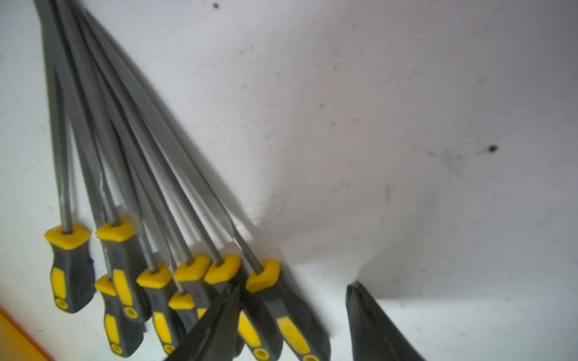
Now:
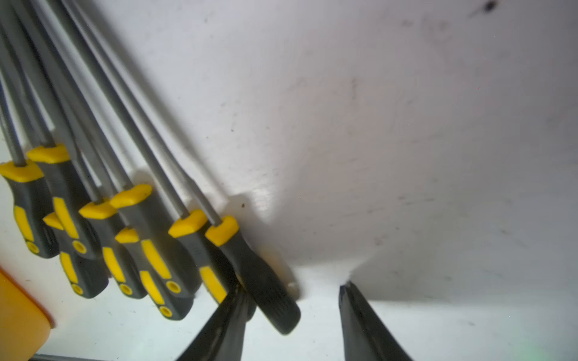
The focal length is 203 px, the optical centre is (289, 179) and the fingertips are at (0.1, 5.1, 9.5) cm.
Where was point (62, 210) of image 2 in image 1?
[120, 281]
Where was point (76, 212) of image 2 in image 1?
[133, 282]
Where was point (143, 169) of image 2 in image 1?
[202, 242]
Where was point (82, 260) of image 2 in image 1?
[126, 322]
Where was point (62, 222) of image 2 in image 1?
[117, 290]
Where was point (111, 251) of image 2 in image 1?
[163, 315]
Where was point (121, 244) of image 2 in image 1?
[173, 310]
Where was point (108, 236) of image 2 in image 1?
[160, 302]
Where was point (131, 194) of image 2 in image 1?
[195, 269]
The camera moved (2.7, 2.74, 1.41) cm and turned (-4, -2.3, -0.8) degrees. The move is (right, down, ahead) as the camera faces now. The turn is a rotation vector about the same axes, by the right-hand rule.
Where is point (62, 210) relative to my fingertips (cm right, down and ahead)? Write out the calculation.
Same point in image 1: (120, 281)
Lens distortion: small
Without the rotation = (120, 281) rotated by (4, 2.3, 0.8) degrees = (137, 259)
Parallax in x = 137 - 62 = 75 px
Pixels from centre = 137 - 289 = -152 px
Depth = (focal length * move right - pixels from centre * move ahead) / parallax = (203 * 2.7 - (-152) * 1.41) / 75 = (548.1 - (-214.32)) / 75 = 762.42 / 75 = 10.2 cm
Right of the camera = (x - centre x) * depth / focal length = (62 - 289) * 10.2 / 203 = -11.4 cm
Down from the camera = (y - centre y) * depth / focal length = (210 - 179) * 10.2 / 203 = 1.6 cm
Offset = (right, down, depth) - fingertips = (-11.4, 1.6, 10.2) - (0.1, 5.1, 9.5) = (-11.5, -3.5, 0.7) cm
Would the fingertips close on that exact spot? no
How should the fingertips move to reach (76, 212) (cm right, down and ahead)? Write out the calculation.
Same point in image 1: (133, 282)
Lens distortion: small
Without the rotation = (133, 282) rotated by (4, 2.3, 0.8) degrees = (149, 260)
Parallax in x = 149 - 76 = 73 px
Pixels from centre = 149 - 289 = -140 px
Depth = (focal length * move right - pixels from centre * move ahead) / parallax = (203 * 2.7 - (-140) * 1.41) / 73 = (548.1 - (-197.4)) / 73 = 745.5 / 73 = 10.2 cm
Right of the camera = (x - centre x) * depth / focal length = (76 - 289) * 10.2 / 203 = -10.7 cm
Down from the camera = (y - centre y) * depth / focal length = (212 - 179) * 10.2 / 203 = 1.7 cm
Offset = (right, down, depth) - fingertips = (-10.7, 1.7, 10.2) - (0.1, 5.1, 9.5) = (-10.8, -3.4, 0.7) cm
Would the fingertips close on that exact spot? no
